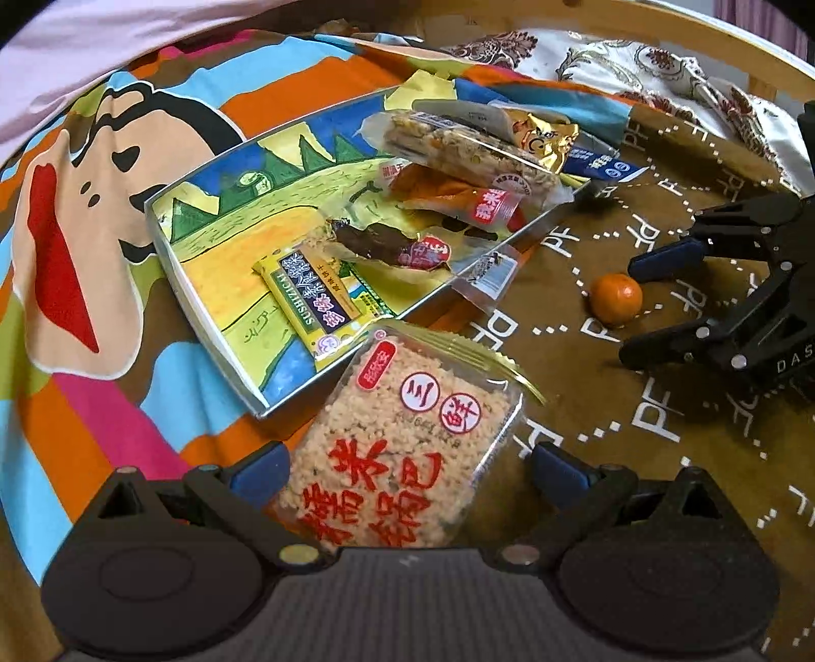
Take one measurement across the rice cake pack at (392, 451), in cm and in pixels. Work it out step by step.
Physical size ≈ 6.9 cm
Endpoints: (319, 414), (474, 494)
Size in pixels = √((474 - 319)² + (494 - 414)²) = 174 px
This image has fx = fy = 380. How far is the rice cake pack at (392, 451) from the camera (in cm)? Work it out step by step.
Distance = focal length · physical size / size in pixels = 380 · 6.9 / 174 = 15.1 cm
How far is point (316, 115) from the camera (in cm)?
31.5
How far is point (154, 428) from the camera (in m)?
0.16
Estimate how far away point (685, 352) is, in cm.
13.8
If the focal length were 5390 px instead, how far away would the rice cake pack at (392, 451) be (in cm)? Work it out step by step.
Distance = focal length · physical size / size in pixels = 5390 · 6.9 / 174 = 213.7 cm
